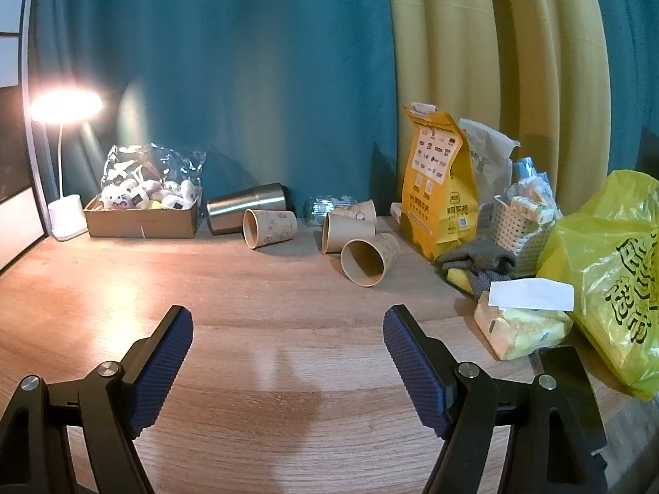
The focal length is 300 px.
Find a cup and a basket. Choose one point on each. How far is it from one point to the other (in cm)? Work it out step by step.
Cup: at (366, 258), depth ≈ 46.6 cm
Basket: at (512, 232), depth ≈ 38.6 cm
Offset across the image ≈ 23.9 cm
Depth offset = 46.6 - 38.6 = 8.0 cm
Total distance = √(offset across the image² + depth offset²) = √(23.9² + 8.0²) = 25.2 cm
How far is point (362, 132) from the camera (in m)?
0.607
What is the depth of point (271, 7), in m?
0.475
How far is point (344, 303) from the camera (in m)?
0.400
